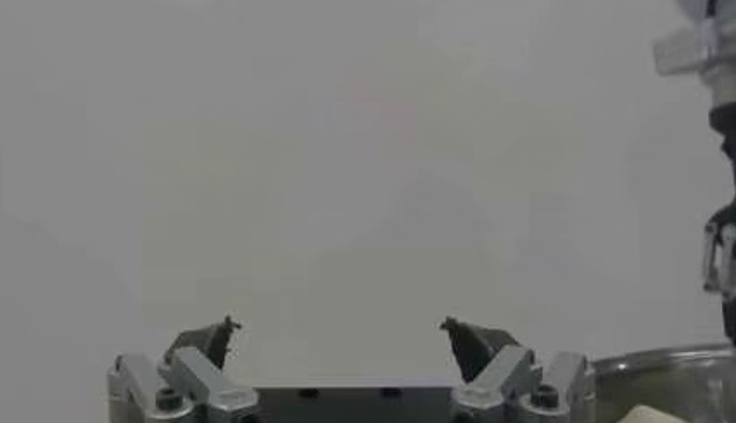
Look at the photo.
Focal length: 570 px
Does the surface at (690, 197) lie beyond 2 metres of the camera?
No

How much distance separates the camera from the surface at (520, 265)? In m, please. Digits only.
0.684

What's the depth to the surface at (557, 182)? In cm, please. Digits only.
68.6

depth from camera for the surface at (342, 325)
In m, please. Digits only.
0.667

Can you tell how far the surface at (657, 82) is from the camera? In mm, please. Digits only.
695

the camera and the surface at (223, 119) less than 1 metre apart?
Yes

